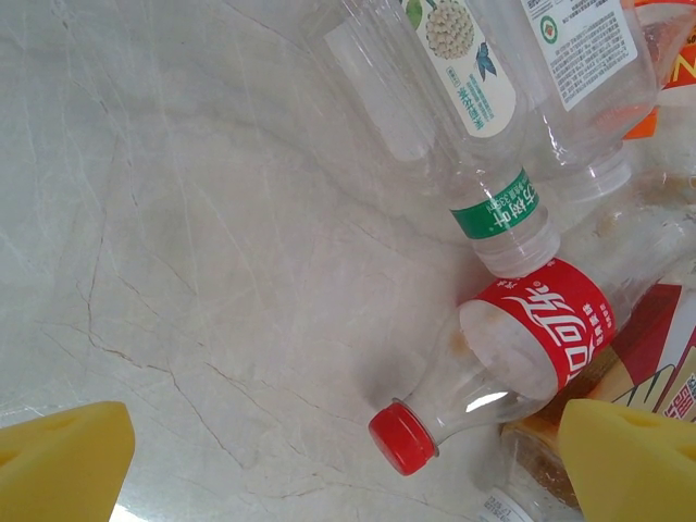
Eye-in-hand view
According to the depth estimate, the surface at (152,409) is 18.6 cm from the camera.
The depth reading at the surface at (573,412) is 8.8 cm.
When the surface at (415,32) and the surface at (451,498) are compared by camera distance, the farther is the surface at (451,498).
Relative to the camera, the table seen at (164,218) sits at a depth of 18.4 cm.
